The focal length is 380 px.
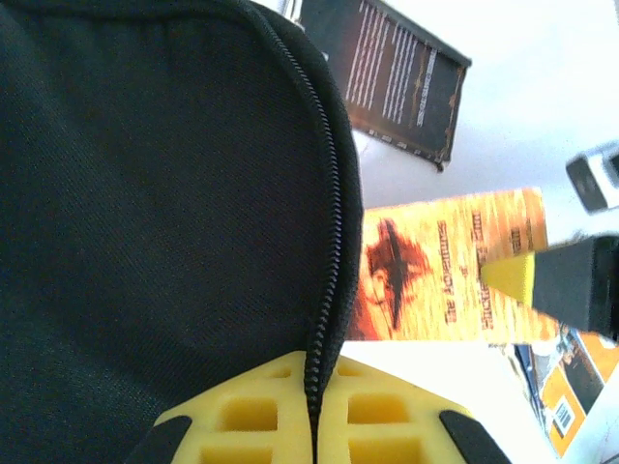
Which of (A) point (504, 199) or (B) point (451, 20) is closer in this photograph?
(A) point (504, 199)

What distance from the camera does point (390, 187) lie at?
37.6 cm

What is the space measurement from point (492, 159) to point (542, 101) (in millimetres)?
138

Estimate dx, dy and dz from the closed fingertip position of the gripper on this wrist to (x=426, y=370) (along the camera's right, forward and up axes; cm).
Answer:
(11.1, 27.4, -10.2)

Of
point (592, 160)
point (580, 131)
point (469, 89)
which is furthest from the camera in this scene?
point (580, 131)

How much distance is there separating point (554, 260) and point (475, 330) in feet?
0.230

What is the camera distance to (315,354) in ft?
0.260

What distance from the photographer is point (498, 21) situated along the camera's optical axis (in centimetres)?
47.5

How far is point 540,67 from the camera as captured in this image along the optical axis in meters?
0.500

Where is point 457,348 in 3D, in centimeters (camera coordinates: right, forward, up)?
(15.1, 38.8, -12.2)

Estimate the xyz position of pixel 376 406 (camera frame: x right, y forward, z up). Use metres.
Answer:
(0.013, 0.073, -0.034)

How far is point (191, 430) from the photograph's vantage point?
0.197ft

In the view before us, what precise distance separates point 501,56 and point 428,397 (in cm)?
51.8

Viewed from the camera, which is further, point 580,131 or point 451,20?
point 580,131

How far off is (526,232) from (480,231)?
2.9 centimetres

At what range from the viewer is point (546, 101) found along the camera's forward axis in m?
0.498

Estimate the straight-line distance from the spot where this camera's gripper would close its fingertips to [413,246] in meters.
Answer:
0.206

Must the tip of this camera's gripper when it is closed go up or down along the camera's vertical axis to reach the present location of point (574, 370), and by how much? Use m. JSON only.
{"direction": "down", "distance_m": 0.132}

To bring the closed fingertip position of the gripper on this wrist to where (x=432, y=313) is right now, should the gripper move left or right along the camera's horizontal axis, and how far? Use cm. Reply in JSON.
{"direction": "right", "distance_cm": 8.8}

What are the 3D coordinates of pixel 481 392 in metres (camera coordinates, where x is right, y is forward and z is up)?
(0.178, 0.393, -0.170)

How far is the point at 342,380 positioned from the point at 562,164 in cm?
54.4

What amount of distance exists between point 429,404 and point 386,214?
23.2cm

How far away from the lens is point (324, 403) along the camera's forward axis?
0.068 m

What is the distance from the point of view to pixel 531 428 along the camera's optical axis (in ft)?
1.367

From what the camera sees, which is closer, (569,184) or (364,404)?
(364,404)

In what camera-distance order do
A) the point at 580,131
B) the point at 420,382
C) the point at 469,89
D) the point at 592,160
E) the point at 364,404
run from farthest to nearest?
the point at 580,131 → the point at 469,89 → the point at 420,382 → the point at 592,160 → the point at 364,404

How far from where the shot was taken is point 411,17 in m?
0.413
